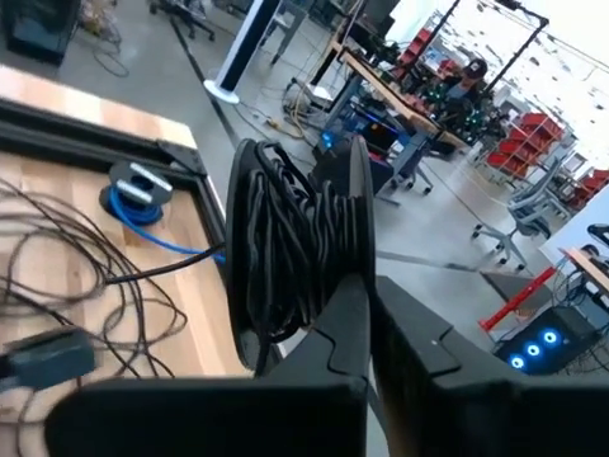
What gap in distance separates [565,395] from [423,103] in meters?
3.550

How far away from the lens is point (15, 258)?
0.342m

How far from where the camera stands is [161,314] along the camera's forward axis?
37.8 cm

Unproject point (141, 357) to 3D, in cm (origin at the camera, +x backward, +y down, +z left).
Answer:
(-33.6, 10.4, 13.1)

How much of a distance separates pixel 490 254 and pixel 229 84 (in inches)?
112.62

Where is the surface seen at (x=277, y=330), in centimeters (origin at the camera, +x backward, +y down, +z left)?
(-12.2, 3.0, 0.8)

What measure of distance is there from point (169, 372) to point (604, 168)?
5.350 metres

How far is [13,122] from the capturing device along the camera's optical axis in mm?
443

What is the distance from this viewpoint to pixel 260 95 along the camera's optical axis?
11.959 feet

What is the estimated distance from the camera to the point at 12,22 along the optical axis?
6.610ft

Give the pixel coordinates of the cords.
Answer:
[289, 241]

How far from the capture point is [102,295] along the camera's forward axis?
0.359 metres

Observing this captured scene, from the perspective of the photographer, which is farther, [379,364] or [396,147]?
[396,147]

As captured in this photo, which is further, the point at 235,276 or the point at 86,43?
the point at 86,43

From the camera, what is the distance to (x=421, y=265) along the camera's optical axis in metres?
2.816

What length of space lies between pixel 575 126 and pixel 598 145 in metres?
0.325

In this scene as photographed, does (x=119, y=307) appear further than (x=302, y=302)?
Yes

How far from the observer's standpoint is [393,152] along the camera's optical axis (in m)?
3.247

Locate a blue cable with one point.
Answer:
(145,217)
